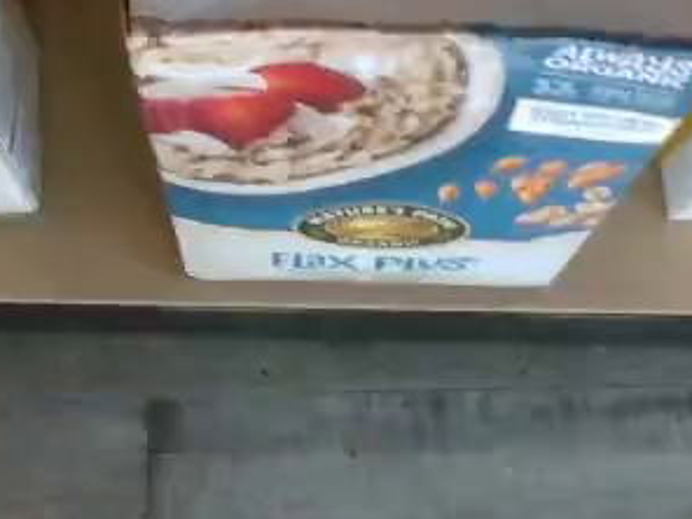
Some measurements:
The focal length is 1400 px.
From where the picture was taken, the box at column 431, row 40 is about 300 mm away.
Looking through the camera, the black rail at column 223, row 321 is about 525 mm away.
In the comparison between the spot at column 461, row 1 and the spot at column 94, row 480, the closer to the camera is the spot at column 461, row 1.
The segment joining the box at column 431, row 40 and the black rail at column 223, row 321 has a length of 244 mm.
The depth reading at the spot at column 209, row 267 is 458 mm.
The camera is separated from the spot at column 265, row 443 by 552 mm.
